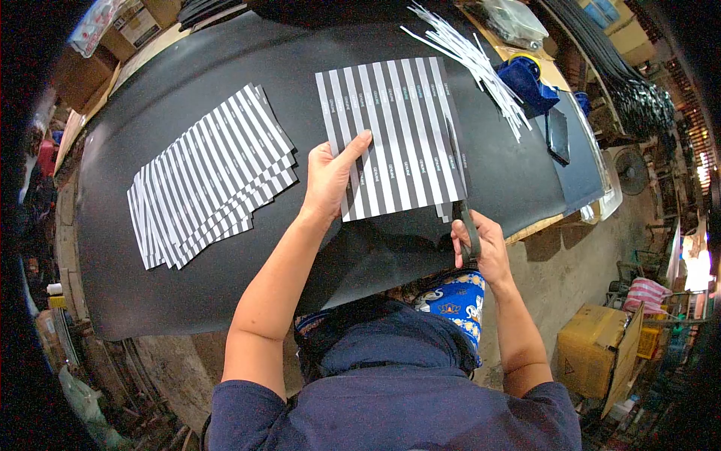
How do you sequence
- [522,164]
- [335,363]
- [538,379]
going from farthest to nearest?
[522,164]
[335,363]
[538,379]

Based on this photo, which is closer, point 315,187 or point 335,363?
point 315,187

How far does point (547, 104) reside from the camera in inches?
16.47

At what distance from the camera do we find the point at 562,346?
112.9 centimetres

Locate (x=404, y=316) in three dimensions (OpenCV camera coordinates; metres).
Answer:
(0.059, 0.179, 0.413)

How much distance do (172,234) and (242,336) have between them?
0.819 ft

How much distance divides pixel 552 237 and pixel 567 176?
47.46 inches

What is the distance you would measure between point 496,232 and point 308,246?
243 mm

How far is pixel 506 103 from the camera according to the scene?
0.399 m

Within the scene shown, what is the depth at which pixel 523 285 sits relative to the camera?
1210 millimetres

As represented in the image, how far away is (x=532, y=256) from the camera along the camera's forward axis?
1.233m

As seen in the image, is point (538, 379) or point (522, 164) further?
point (522, 164)

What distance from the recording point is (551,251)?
125.4cm

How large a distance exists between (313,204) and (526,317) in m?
0.336

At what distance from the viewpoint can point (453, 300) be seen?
457 millimetres

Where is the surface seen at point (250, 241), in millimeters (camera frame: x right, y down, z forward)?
(-197, 30, 331)

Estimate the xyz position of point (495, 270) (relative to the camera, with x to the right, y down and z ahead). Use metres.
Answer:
(0.157, 0.061, 0.262)

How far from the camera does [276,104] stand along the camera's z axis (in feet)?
1.169

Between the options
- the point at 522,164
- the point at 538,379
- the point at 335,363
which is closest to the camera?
the point at 538,379

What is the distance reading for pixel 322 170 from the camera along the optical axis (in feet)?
0.874

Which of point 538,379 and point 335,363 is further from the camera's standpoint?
point 335,363

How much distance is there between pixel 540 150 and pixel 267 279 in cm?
58.8

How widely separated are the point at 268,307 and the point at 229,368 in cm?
10.3
